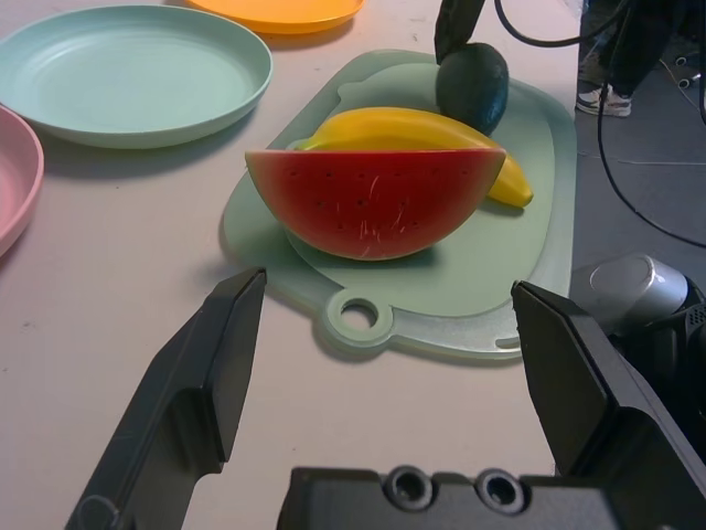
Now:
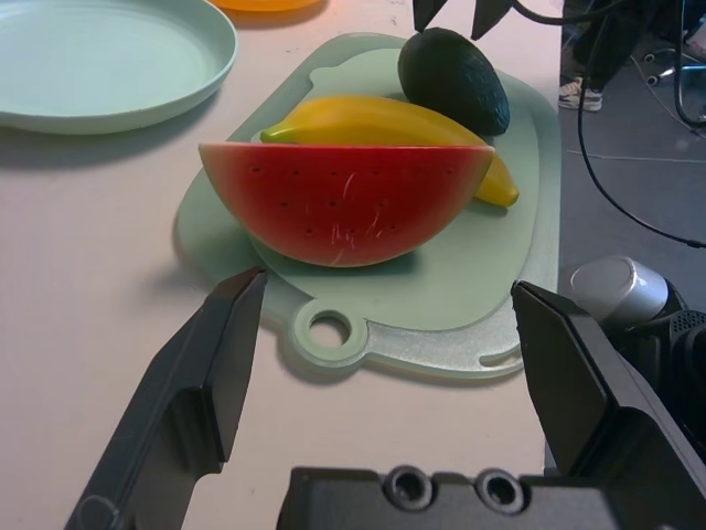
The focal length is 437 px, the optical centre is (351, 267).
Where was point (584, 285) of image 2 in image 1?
[602, 282]
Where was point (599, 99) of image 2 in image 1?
[628, 105]
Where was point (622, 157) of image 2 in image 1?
[653, 162]
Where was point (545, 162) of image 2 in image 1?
[560, 165]
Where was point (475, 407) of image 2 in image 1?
[492, 385]
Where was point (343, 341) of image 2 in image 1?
[371, 325]
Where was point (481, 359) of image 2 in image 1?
[497, 342]
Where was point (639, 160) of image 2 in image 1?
[671, 165]
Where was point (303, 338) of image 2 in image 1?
[336, 322]
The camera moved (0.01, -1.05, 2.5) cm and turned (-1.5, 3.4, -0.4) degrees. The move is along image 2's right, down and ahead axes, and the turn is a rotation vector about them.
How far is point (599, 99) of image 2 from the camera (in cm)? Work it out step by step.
Same point in image 1: (628, 105)
Lens distortion: small
Without the rotation = (628, 105) rotated by (1.5, -3.4, 0.4) degrees = (597, 100)
Disparity in x = 597 - 599 = -2 px, too small to triangulate
Depth by eye ≈ 236.3 cm
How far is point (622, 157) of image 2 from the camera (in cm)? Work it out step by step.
Same point in image 1: (653, 162)
Lens distortion: small
Without the rotation = (653, 162) rotated by (1.5, -3.4, 0.4) degrees = (619, 156)
Disparity in x = 619 - 622 = -3 px, too small to triangulate
Depth by eye ≈ 204.0 cm
